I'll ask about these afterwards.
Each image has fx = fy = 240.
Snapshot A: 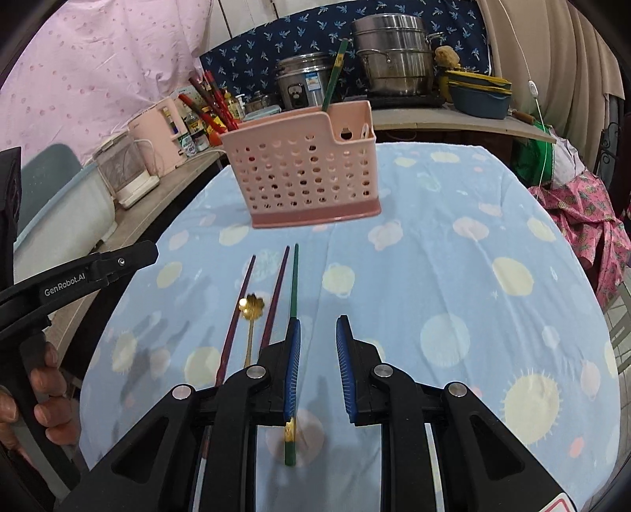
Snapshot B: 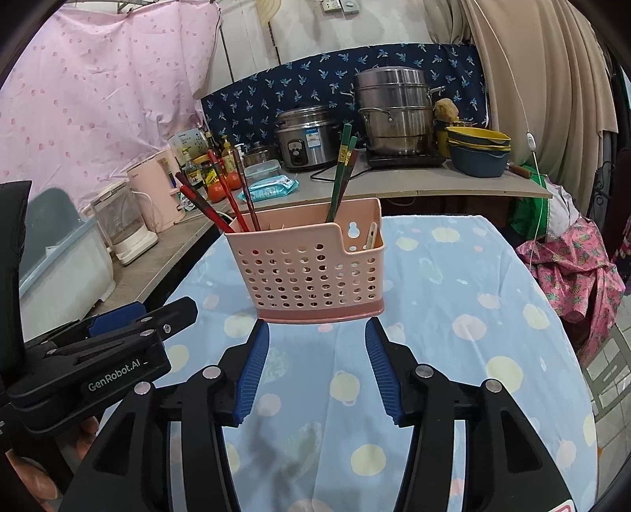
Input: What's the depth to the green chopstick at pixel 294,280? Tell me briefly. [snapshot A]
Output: About 0.263 m from the camera.
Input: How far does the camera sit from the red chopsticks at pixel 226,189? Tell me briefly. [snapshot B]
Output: 0.296 m.
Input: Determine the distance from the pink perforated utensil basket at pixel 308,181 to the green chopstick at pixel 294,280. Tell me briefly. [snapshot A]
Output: It's about 0.121 m.
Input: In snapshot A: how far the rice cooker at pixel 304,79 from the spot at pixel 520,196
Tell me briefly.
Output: The distance is about 0.822 m.
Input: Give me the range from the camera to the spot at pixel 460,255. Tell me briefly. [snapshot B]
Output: I'd estimate 0.389 m.
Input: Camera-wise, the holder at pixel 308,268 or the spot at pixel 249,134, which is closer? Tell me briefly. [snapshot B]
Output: The holder at pixel 308,268 is nearer.
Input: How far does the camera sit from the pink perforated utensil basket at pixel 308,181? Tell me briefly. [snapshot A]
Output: Roughly 0.286 m.
